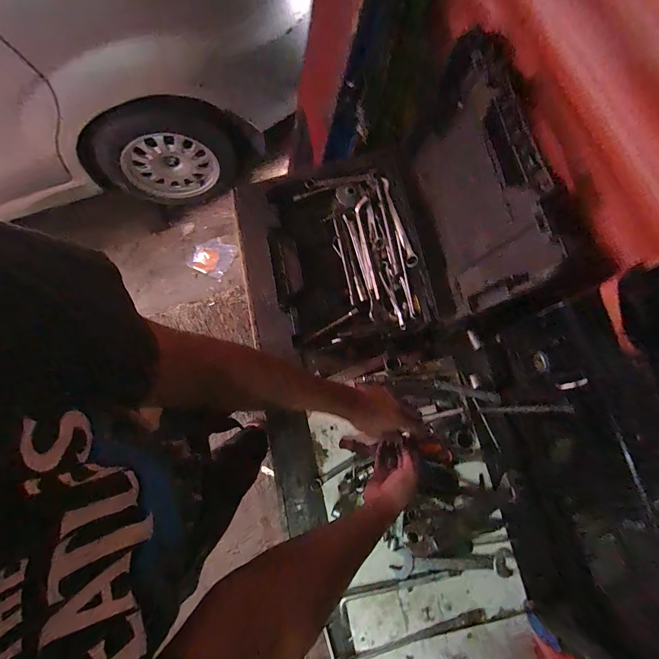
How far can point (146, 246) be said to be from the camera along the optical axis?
1.678m

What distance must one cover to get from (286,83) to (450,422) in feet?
4.495

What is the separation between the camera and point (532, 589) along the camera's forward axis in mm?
653

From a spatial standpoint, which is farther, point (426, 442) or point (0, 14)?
point (0, 14)

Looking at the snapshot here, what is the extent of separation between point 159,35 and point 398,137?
2.967ft

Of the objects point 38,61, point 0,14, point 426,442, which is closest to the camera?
point 426,442

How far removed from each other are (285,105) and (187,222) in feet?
2.471

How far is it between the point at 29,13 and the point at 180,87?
422 millimetres

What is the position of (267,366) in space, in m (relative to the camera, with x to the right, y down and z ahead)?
(-0.084, 0.050, 0.451)

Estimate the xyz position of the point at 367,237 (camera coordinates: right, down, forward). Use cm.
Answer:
(9.3, -22.6, 81.7)

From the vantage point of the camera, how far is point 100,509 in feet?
0.726

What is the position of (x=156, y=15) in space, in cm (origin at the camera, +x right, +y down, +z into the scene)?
(-53.6, -97.4, 103.6)

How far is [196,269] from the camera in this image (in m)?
1.657

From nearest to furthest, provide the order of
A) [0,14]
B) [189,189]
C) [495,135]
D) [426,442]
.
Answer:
[495,135]
[426,442]
[0,14]
[189,189]

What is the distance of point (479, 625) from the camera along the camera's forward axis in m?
0.676

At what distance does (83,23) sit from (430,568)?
1.764 meters

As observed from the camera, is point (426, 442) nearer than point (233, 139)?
Yes

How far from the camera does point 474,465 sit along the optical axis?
722mm

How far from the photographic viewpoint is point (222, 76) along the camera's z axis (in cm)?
123.7

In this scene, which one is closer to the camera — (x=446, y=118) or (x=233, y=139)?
(x=446, y=118)

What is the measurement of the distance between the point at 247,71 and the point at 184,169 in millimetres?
516

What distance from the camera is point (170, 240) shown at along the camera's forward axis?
1.691 meters

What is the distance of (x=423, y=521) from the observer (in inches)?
27.21
